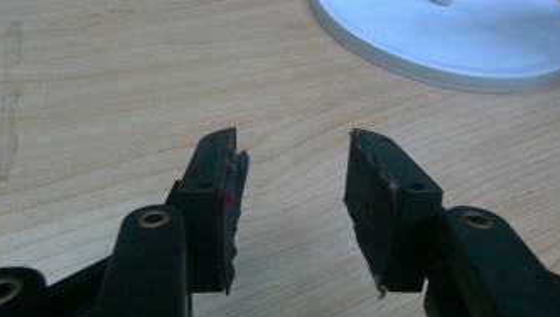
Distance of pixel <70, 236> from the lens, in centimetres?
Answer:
Close to 15.4cm.
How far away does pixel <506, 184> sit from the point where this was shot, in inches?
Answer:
7.8in, roughly.
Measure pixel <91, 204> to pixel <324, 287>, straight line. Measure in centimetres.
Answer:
About 11.1cm.
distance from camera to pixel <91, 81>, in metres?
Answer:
0.218m or so.
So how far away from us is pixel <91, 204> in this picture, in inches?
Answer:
Estimated at 6.5in.
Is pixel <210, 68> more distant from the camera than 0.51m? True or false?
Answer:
False
